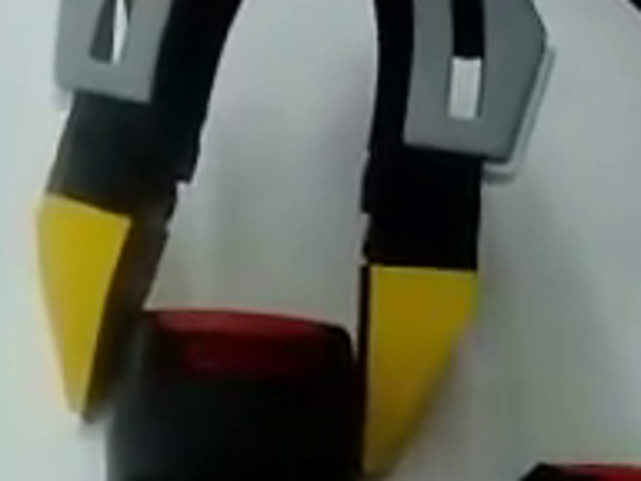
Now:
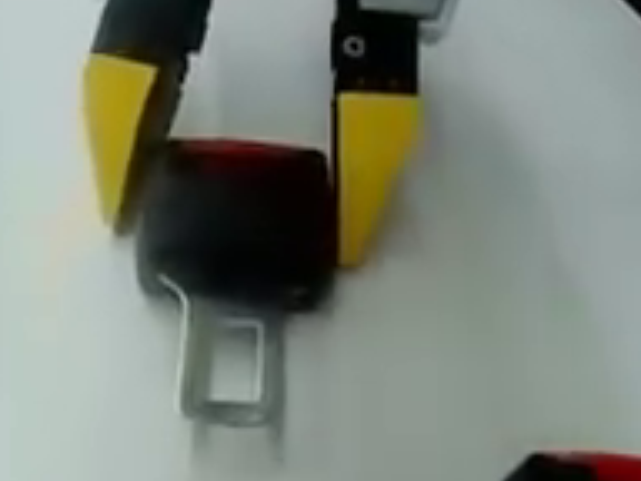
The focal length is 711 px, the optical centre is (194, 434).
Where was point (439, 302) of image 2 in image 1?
hidden
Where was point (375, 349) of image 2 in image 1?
hidden
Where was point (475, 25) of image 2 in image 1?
hidden
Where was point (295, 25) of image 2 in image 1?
[297, 26]
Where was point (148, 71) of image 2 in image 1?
moved
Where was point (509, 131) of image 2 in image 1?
hidden
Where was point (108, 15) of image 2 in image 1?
moved
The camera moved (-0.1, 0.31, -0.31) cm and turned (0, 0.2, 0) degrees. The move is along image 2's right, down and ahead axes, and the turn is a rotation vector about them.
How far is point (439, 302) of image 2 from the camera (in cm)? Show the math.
Same point in image 1: hidden, so can't triangulate
Depth ≈ 18.4 cm
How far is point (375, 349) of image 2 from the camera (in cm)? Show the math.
Same point in image 1: hidden, so can't triangulate
Depth ≈ 17.4 cm
